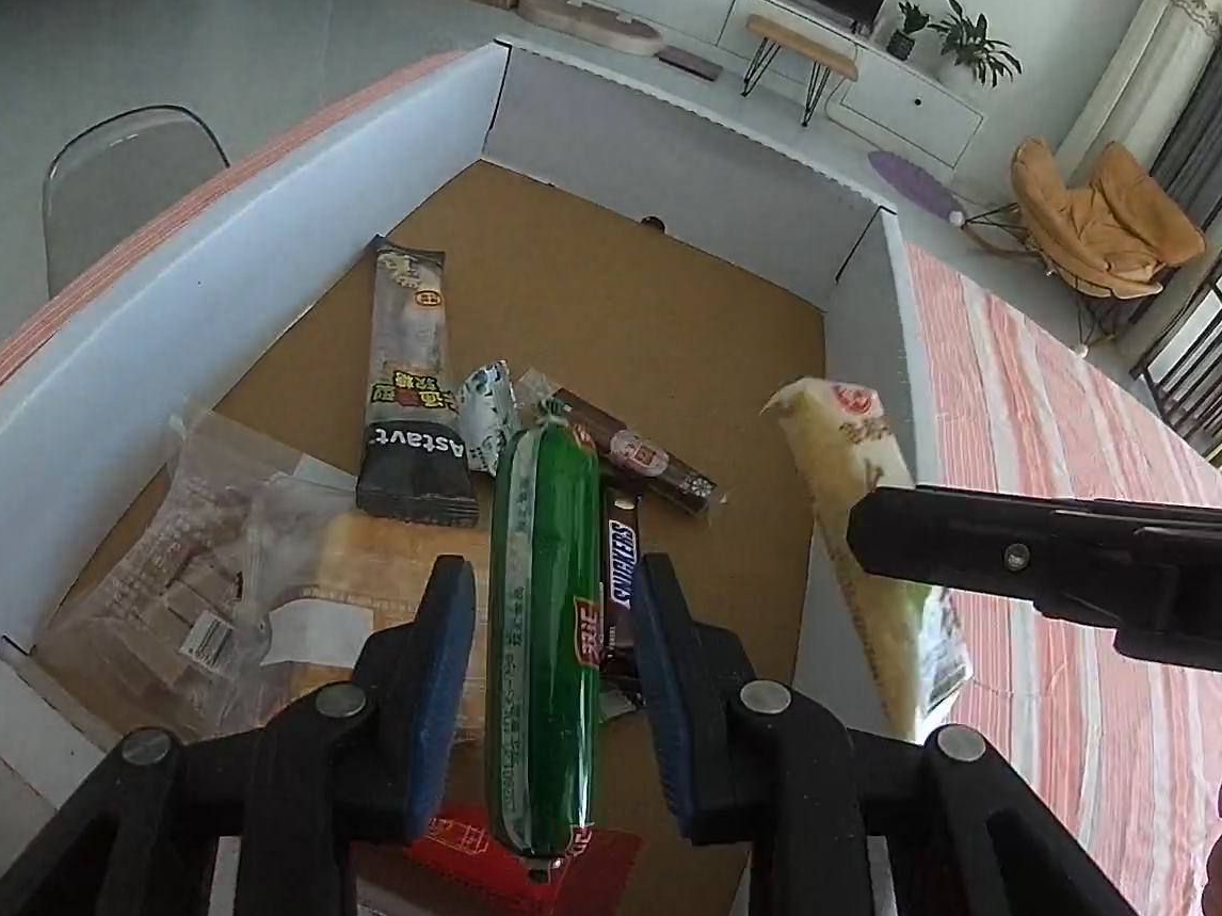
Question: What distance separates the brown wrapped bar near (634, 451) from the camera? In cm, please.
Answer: 31

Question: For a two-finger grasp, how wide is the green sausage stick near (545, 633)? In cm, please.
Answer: 2

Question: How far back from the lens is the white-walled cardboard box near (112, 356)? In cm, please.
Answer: 19

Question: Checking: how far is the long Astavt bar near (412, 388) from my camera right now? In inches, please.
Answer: 10

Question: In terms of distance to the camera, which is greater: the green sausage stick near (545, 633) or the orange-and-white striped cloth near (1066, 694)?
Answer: orange-and-white striped cloth

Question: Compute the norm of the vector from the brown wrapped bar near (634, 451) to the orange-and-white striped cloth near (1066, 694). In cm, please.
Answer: 30

